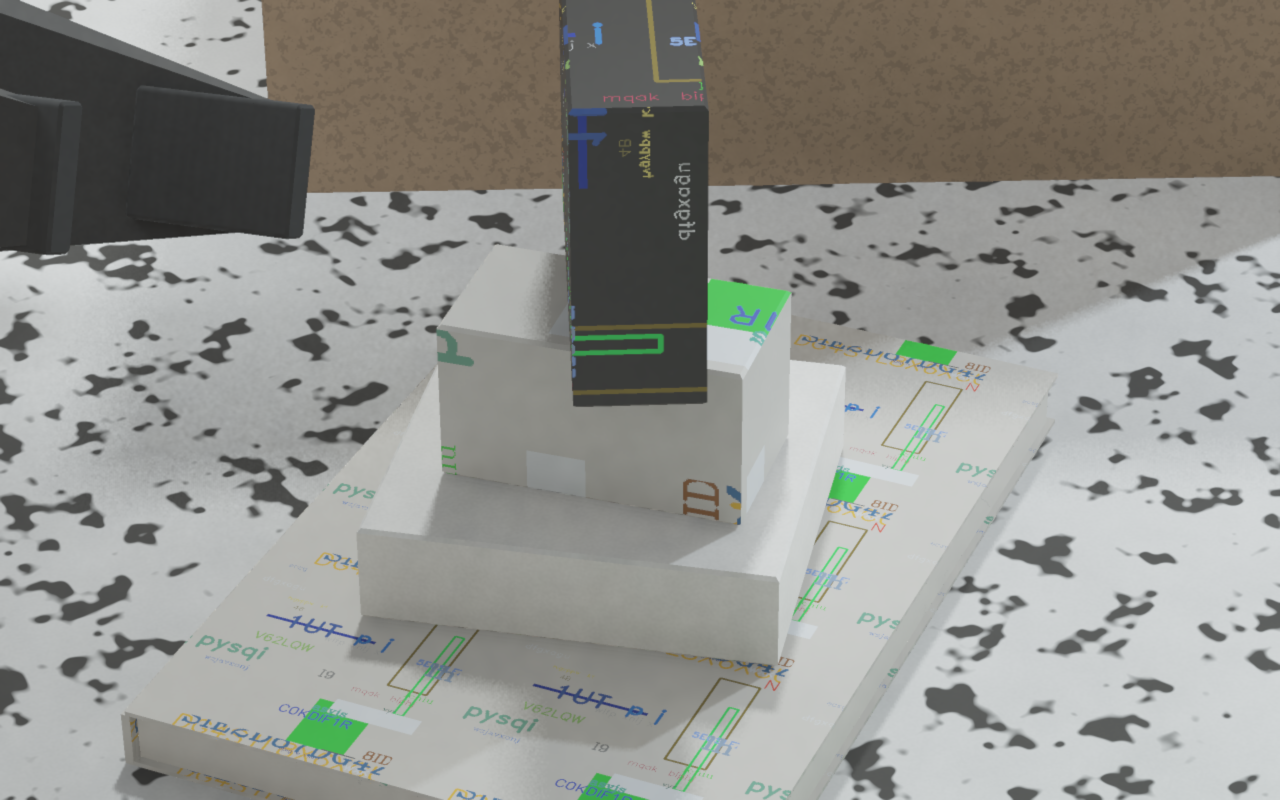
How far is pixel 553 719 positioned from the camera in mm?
753

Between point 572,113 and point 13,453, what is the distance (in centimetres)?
21.4

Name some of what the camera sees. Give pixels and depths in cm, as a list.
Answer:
- box (608, 447): 77.0 cm

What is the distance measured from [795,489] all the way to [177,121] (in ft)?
0.764

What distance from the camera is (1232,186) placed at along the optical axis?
0.962m

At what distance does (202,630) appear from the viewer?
779 mm

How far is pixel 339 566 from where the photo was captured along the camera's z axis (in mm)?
798

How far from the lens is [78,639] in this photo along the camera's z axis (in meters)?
0.799

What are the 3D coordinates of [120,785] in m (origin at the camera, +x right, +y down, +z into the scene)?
(-0.105, 0.078, 0.757)

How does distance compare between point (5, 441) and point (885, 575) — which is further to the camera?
point (5, 441)

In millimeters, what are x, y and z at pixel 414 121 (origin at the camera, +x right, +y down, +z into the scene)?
(-57, -71, 951)

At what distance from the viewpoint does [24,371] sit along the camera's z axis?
0.890 m

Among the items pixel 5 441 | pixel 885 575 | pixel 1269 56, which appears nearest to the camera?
pixel 885 575

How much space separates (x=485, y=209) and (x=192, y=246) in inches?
2.95

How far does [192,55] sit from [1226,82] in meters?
0.282

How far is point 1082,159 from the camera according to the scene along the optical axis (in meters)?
0.962

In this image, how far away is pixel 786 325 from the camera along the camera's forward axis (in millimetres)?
780

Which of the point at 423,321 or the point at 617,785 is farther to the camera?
the point at 423,321
